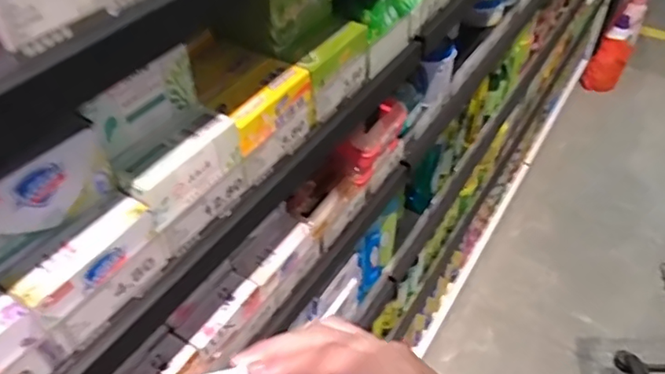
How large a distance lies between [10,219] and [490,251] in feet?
5.78

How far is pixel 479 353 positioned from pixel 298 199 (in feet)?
4.12

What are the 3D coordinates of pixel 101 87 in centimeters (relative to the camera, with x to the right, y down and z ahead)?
(-15.4, -6.6, 37.4)

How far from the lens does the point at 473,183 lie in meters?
1.45

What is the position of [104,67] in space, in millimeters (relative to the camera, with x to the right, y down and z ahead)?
(-150, -78, 369)

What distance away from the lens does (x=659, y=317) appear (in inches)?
76.12

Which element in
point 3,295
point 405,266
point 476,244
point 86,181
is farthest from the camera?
point 476,244

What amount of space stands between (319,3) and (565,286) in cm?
179.1

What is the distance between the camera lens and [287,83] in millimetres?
498

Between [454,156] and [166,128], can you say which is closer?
[166,128]

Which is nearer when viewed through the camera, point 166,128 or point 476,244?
point 166,128

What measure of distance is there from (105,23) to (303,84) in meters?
0.23

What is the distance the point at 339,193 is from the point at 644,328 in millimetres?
1659

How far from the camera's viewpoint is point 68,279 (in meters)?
0.35

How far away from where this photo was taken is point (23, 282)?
34.4 cm

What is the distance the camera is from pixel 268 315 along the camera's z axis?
61.9cm

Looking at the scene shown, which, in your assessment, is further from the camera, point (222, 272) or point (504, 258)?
point (504, 258)

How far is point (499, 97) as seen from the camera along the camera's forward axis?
1.29 metres

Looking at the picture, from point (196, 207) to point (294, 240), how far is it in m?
0.21

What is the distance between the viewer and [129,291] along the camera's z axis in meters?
0.40

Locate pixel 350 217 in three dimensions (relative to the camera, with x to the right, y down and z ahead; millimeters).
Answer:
(24, 39, 731)

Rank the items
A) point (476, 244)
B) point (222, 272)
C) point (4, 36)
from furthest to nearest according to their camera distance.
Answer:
point (476, 244)
point (222, 272)
point (4, 36)

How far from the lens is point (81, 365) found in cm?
38.7
